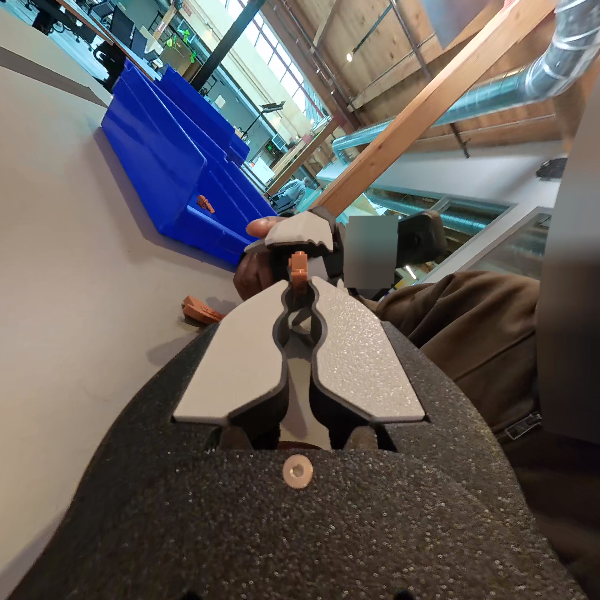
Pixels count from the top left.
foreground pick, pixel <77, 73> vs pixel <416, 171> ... Pixel <77, 73>
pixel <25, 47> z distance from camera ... 38.6 centimeters
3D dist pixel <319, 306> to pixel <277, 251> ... 12.7 centimeters
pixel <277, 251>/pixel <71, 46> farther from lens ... Pixel <71, 46>
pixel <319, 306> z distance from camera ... 10.4 centimeters
